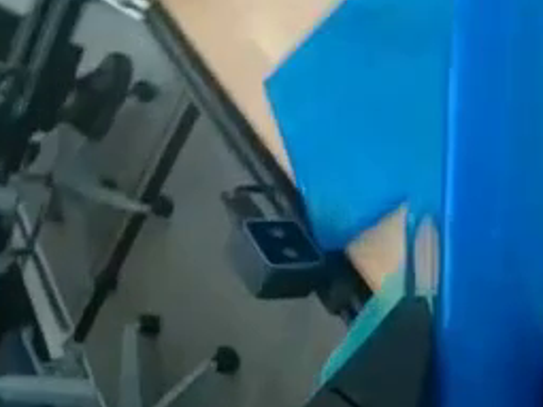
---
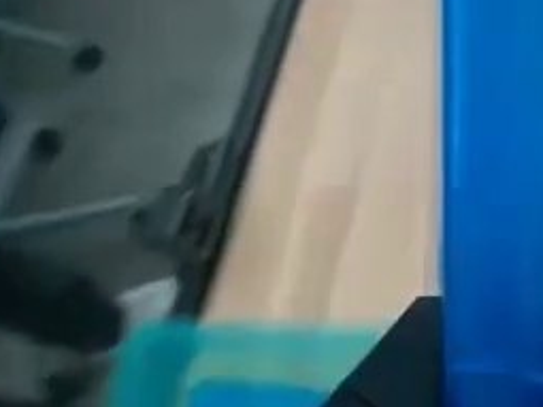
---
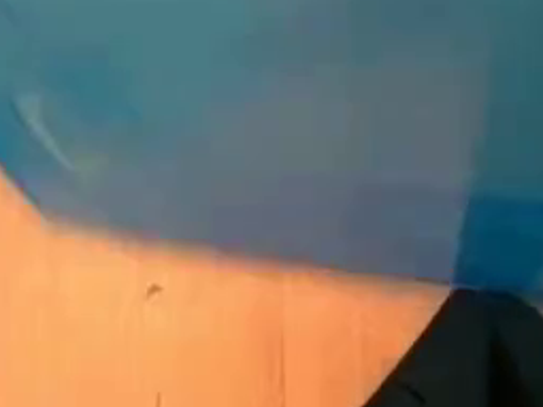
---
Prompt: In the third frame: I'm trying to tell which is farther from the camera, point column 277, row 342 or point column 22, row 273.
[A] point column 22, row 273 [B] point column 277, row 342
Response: [A]

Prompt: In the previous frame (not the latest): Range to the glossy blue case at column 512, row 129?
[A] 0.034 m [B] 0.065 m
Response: [B]

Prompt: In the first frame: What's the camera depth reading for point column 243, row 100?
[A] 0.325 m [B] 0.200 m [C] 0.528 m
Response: [C]

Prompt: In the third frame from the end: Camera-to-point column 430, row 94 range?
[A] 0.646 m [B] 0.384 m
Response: [B]

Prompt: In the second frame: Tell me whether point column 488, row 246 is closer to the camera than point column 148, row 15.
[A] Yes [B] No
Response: [A]

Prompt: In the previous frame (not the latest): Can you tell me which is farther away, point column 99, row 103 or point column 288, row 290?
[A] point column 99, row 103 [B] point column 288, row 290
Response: [A]

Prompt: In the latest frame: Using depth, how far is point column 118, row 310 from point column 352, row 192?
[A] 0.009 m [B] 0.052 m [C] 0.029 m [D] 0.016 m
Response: [B]

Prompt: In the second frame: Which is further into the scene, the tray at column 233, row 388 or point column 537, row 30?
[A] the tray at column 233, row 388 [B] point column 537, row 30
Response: [A]

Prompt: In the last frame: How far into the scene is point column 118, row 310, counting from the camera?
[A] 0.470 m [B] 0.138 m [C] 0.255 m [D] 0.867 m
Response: [B]

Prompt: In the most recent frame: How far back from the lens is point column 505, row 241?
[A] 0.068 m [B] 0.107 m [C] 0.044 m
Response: [B]

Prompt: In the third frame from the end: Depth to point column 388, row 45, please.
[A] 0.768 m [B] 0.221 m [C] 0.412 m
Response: [C]

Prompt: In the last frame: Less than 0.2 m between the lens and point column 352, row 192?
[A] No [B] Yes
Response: [B]

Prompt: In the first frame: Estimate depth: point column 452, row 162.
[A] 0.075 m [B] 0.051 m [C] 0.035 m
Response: [A]

